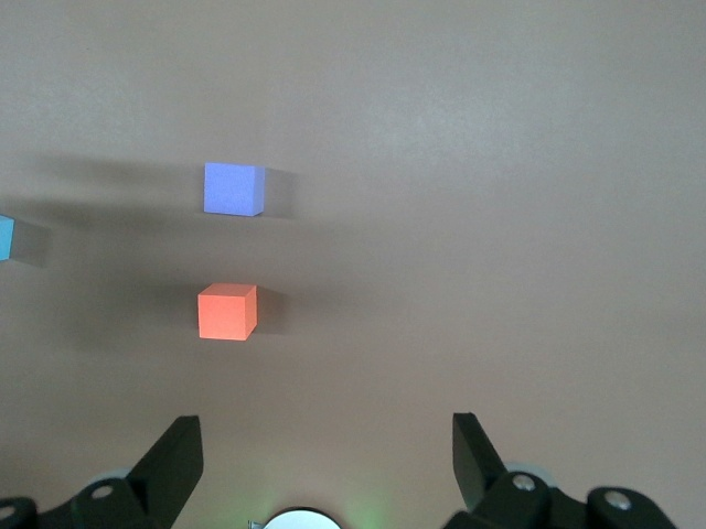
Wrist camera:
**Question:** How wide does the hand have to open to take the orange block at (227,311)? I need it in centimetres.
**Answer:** approximately 7.7 cm

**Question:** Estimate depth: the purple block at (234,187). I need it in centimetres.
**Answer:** approximately 51.1 cm

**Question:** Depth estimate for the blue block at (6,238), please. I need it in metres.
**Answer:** approximately 0.585 m

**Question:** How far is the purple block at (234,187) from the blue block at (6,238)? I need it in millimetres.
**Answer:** approximately 351 mm

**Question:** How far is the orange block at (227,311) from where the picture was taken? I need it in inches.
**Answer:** approximately 21.6 in

